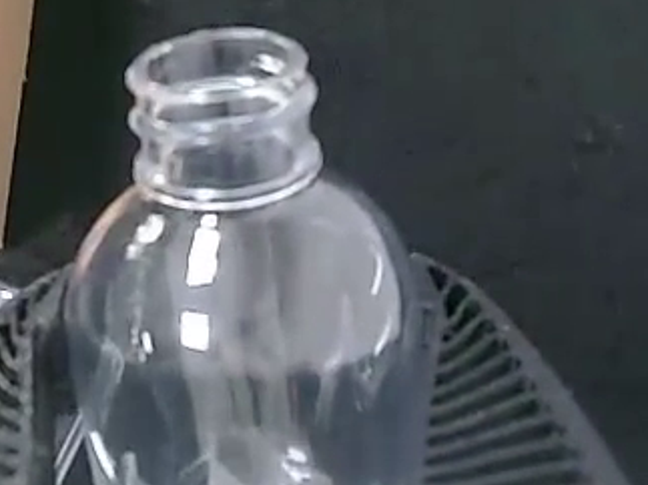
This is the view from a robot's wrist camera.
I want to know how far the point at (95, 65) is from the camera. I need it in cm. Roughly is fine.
approx. 25cm

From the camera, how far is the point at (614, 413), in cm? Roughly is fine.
approx. 23cm

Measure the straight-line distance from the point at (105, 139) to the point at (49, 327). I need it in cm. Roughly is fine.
approx. 14cm

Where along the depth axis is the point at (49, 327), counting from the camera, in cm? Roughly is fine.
approx. 11cm

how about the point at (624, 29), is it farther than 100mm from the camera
yep

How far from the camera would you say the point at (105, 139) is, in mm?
approx. 242mm

